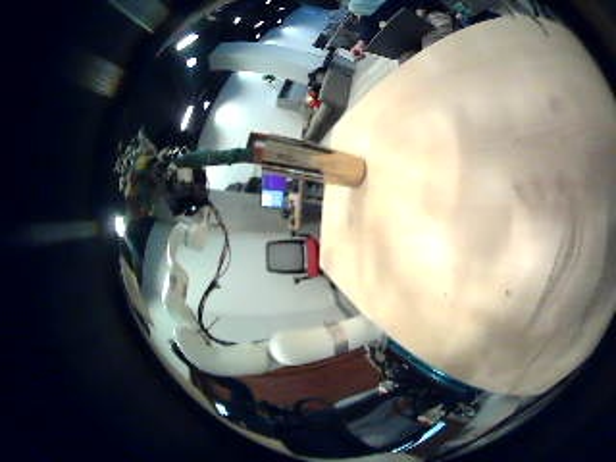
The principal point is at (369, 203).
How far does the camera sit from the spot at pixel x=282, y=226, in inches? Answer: Roughly 92.5 inches.
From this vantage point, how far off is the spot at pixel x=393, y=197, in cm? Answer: That's 32.3 centimetres.
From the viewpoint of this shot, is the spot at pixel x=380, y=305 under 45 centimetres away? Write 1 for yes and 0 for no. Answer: 1
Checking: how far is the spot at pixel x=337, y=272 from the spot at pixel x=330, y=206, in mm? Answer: I get 280 millimetres.
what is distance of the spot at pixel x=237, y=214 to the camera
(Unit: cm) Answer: Roughly 188.0 centimetres from the viewpoint.
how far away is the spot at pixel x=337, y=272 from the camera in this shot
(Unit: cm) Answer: It's about 51.8 centimetres away.
